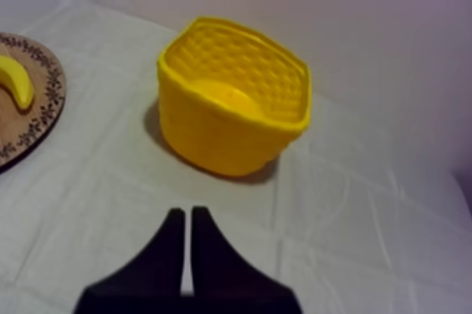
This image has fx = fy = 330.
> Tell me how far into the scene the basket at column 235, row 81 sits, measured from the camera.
507 mm.
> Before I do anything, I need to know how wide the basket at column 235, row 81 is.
167 mm.
